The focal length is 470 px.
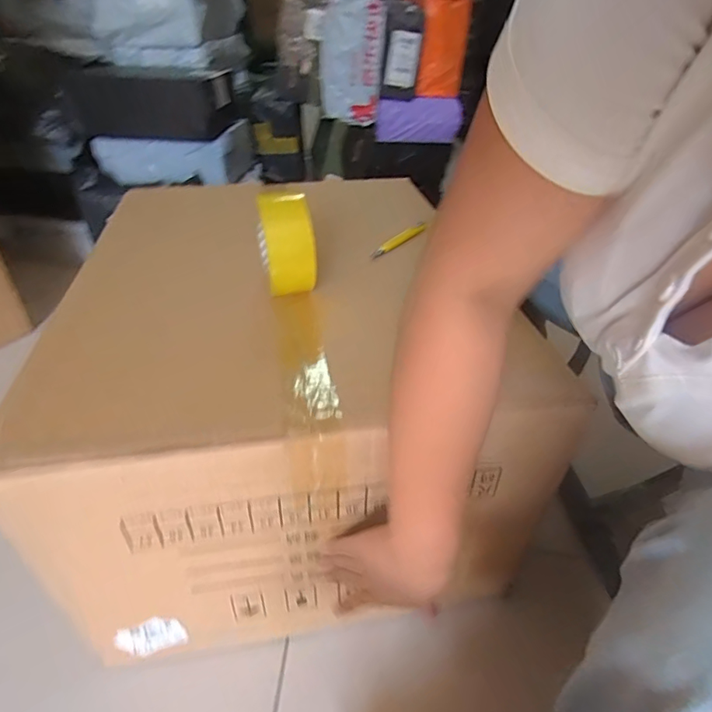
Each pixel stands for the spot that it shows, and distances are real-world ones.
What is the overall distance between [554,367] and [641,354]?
0.645 feet

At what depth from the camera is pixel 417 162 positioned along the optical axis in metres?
1.523

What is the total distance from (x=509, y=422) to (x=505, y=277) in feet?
0.593

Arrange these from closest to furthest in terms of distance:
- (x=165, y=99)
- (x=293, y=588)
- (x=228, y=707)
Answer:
(x=293, y=588) → (x=228, y=707) → (x=165, y=99)

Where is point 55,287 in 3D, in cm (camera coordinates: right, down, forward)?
(-79.5, -18.0, 124.5)

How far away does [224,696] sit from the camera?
0.610m

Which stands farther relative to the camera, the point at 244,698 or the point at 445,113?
the point at 445,113

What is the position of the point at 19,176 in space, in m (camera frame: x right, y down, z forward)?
(-0.857, -0.456, 1.198)

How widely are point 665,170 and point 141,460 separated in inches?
14.95

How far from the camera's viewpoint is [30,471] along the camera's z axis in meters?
0.353

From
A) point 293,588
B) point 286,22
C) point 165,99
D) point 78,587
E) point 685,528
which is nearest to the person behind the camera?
point 685,528

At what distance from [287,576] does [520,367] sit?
0.322 meters

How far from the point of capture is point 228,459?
15.06 inches

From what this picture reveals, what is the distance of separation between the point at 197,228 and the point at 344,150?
2.680 feet

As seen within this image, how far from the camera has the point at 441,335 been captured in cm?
30.3

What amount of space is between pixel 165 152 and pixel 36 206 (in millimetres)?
414

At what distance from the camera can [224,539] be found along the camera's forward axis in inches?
17.26

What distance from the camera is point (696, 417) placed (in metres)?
0.206

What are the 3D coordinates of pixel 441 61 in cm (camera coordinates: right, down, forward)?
(25.2, -87.5, 139.5)

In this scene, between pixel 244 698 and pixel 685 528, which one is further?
pixel 244 698

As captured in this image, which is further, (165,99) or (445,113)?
(445,113)

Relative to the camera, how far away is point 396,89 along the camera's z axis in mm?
1378

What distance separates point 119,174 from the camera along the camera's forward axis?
46.61 inches
